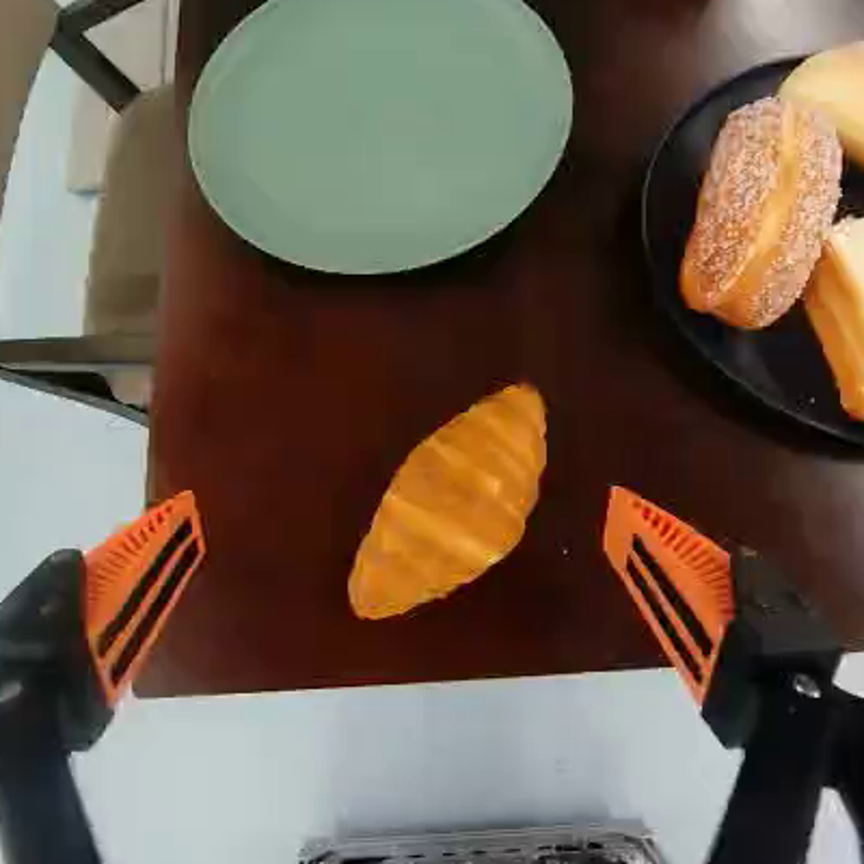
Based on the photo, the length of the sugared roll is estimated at 130mm.
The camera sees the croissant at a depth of 243mm.
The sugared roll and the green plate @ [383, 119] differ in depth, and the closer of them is the sugared roll.
